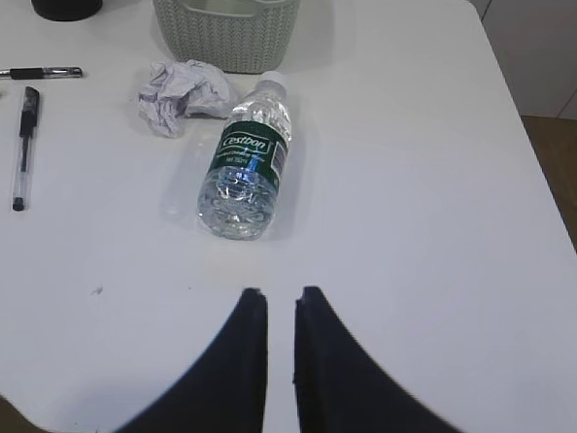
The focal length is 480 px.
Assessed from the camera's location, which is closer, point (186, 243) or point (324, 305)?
point (324, 305)

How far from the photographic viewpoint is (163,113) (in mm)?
441

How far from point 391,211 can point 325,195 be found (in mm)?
60

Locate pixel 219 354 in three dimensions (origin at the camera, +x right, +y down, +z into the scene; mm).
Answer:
(-12, 25, 86)

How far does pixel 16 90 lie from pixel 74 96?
5.6 cm

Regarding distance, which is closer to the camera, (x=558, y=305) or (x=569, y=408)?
(x=569, y=408)

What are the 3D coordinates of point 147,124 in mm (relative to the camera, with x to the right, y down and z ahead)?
(-138, -90, 463)

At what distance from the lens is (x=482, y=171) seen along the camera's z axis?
1.525ft

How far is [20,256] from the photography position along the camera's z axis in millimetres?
366

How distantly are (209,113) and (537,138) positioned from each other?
4.605 ft

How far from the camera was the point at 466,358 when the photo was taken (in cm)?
35.0

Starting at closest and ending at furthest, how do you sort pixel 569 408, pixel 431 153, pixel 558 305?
1. pixel 569 408
2. pixel 558 305
3. pixel 431 153

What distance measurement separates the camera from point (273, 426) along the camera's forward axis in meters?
0.311

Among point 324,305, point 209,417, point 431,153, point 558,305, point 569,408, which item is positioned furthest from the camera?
point 431,153

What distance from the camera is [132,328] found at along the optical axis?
0.341 metres

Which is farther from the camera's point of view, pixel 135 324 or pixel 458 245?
pixel 458 245

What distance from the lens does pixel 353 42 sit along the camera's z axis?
57.8 cm

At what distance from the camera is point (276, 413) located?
316 millimetres

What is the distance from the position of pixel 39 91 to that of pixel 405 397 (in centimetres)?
50.7

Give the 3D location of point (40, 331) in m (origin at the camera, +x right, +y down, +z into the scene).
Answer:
(-0.172, 0.080, 0.334)

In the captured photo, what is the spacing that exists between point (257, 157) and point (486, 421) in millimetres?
244

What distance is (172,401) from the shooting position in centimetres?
7.2

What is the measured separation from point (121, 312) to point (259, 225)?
0.390 feet
